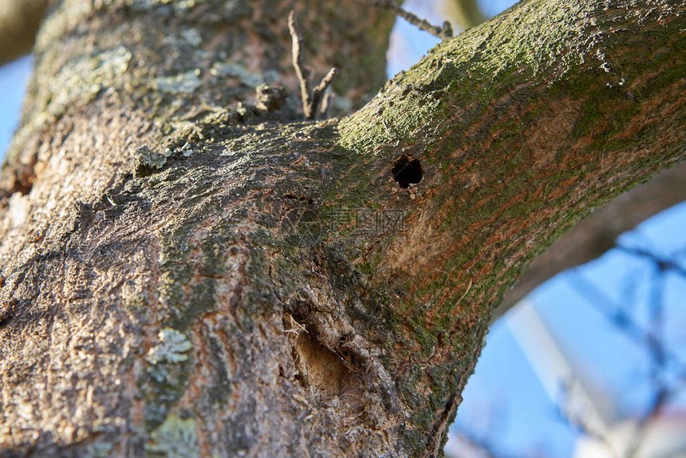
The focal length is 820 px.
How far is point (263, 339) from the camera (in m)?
0.265
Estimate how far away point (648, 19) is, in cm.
29.0
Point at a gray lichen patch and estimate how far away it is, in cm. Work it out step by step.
Pixel: (86, 78)
Endpoints: (46, 104), (130, 51)
Size in the image = sqrt((130 - 46)**2 + (104 - 51)**2) = 99 px
Actual size ~ 4.6 cm
Distance = focal length * actual size / size in the image = 820 * 4.6 / 99 = 38.1 cm
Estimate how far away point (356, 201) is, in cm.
29.5
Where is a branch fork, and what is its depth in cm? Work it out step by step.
Pixel: (305, 73)
Endpoints: (290, 12), (316, 115)
Size in the image = sqrt((316 - 290)**2 + (115 - 12)**2) = 106 px
Actual size ~ 4.5 cm
Distance = focal length * actual size / size in the image = 820 * 4.5 / 106 = 34.8 cm
